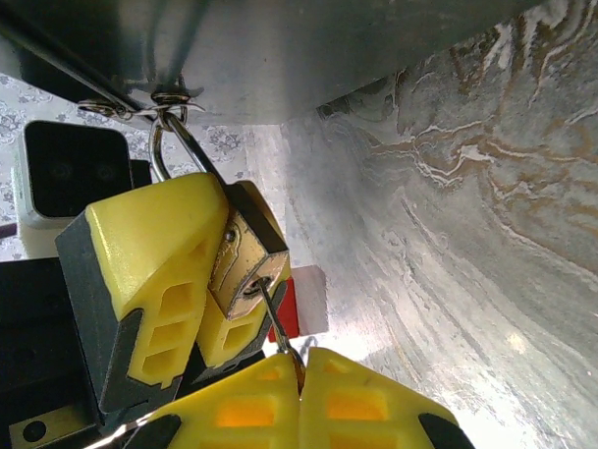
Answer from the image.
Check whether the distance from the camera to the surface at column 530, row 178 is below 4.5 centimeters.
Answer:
No.
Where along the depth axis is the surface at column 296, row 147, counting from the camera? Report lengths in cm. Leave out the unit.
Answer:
27.1
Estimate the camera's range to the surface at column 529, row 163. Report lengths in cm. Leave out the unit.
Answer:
7.5
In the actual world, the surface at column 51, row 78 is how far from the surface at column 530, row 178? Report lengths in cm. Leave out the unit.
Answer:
10.6
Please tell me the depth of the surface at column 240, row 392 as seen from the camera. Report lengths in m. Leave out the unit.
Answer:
0.071
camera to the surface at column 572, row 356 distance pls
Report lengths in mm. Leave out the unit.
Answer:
72
